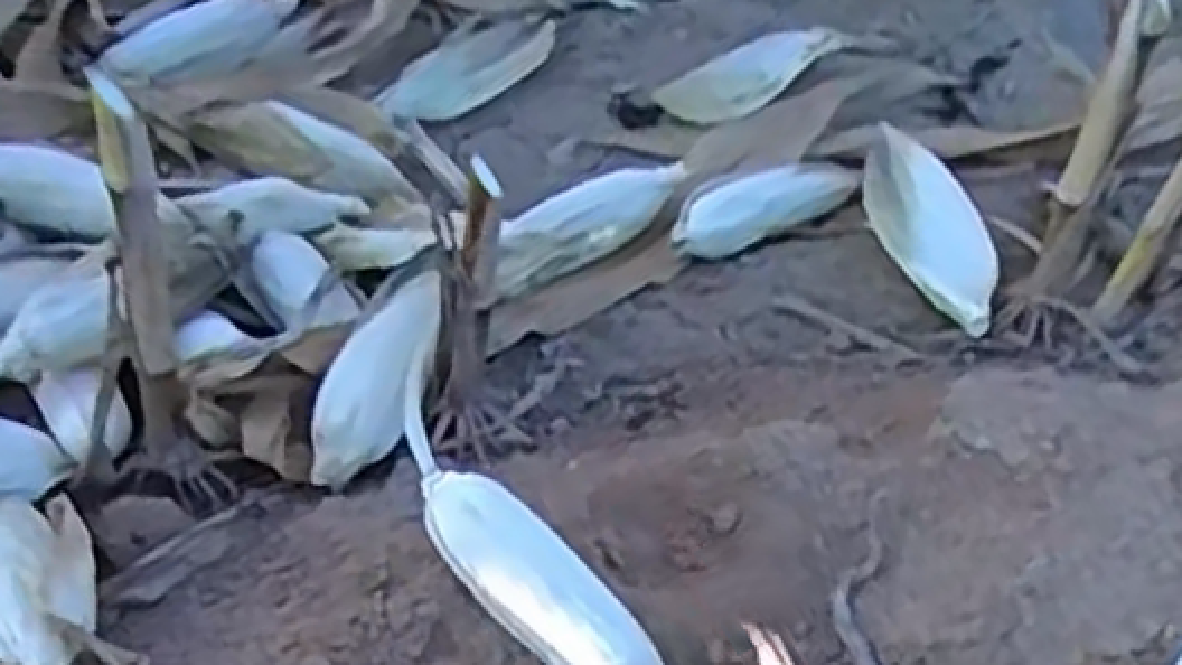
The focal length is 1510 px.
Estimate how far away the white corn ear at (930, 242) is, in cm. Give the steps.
Edges: (865, 158), (992, 311)
Actual size ≈ 16.8 cm
Size in the image = √((992 − 865)² + (311 − 158)²) = 199 px
Distance from the camera = focal length × actual size / size in the image = 1510 × 16.8 / 199 = 127.5 cm
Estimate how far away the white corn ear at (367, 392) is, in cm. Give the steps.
Edges: (411, 275), (332, 489)
Actual size ≈ 16.4 cm
Size in the image = √((411 − 332)² + (489 − 275)²) = 228 px
Distance from the camera = focal length × actual size / size in the image = 1510 × 16.4 / 228 = 108.6 cm
